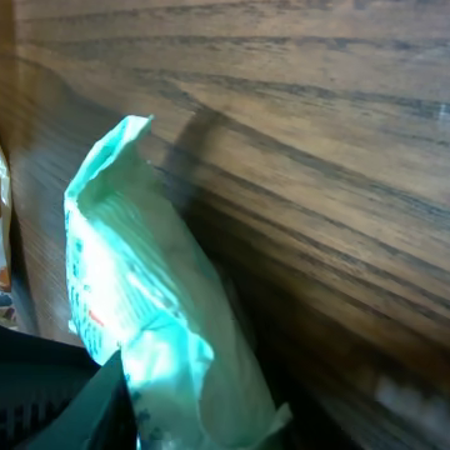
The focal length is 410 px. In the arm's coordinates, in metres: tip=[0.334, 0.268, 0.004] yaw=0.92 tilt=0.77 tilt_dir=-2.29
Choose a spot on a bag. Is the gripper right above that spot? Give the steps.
Bag: at (149, 301)
Going straight down, the gripper lands at: (241, 347)
Gap right in the picture: about -0.003 m
Gap up in the picture: about 0.023 m
Picture right, in the arm's axes = (cos(yaw), sin(yaw)) = (cos(0.92), sin(0.92)) = (0.606, 0.796)
Picture up, in the arm's axes = (-sin(yaw), cos(yaw)) = (-0.796, 0.606)
Move = gap right * picture right + gap up * picture up = -0.003 * (0.606, 0.796) + 0.023 * (-0.796, 0.606) = (-0.020, 0.012) m
Goal = tip + move = (0.334, 0.268) + (-0.020, 0.012) = (0.314, 0.280) m
Length of the move = sqrt((-0.020)^2 + 0.012^2) = 0.023 m
Lined up (within 0.02 m)? 0.023 >= 0.02, so no
